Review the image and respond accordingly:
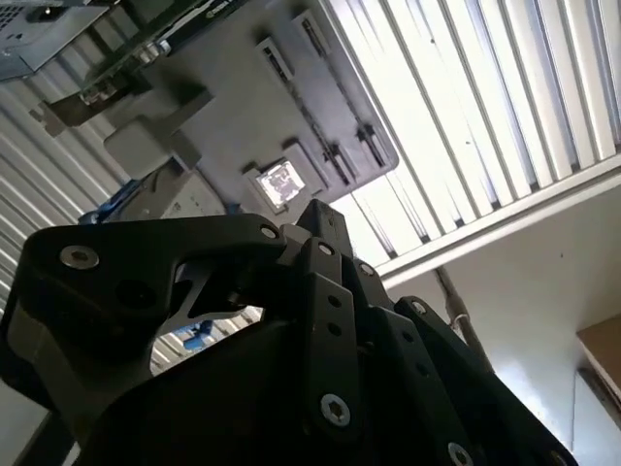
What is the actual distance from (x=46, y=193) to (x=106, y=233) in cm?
39.5

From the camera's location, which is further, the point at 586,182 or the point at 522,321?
the point at 522,321

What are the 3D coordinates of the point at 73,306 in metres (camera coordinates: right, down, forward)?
(-0.040, 0.013, 0.065)

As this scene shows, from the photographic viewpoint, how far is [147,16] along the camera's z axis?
0.311 m

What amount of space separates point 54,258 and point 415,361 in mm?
73

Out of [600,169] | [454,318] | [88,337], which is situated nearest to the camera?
[88,337]

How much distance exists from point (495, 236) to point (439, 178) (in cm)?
9.6

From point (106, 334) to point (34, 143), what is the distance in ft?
1.297

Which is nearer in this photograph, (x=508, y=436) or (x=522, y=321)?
(x=508, y=436)

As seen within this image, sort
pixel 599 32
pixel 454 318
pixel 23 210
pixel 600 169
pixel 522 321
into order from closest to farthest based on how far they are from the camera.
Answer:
1. pixel 599 32
2. pixel 600 169
3. pixel 23 210
4. pixel 454 318
5. pixel 522 321

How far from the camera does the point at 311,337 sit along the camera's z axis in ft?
0.246

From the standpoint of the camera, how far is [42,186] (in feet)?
1.288

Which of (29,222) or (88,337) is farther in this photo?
(29,222)

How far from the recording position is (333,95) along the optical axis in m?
0.333

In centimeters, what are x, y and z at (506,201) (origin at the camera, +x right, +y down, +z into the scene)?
(20.3, -3.2, 39.3)

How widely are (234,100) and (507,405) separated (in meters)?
0.315

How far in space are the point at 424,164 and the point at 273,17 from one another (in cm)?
19.0

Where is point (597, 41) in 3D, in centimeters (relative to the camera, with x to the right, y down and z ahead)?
(23.9, -15.9, 31.6)

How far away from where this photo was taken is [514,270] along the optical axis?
35.83 inches

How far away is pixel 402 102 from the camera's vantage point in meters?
0.344

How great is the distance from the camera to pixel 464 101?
0.343 meters

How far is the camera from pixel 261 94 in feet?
1.096

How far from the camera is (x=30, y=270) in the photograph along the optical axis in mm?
65
